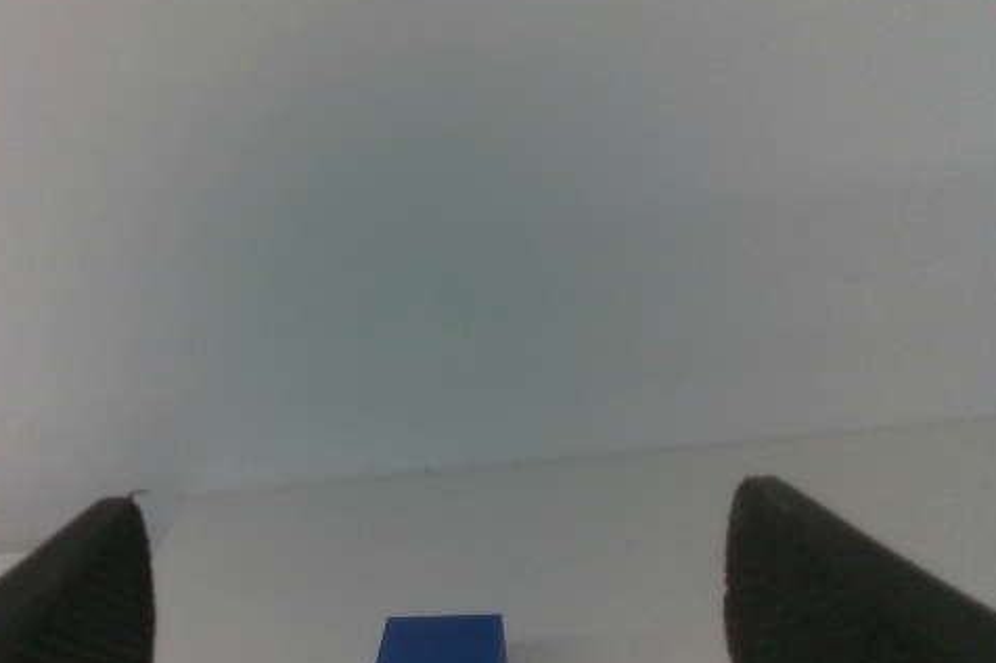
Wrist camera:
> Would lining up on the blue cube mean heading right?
Yes.
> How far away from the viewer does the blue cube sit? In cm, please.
The camera is 38.2 centimeters from the blue cube.
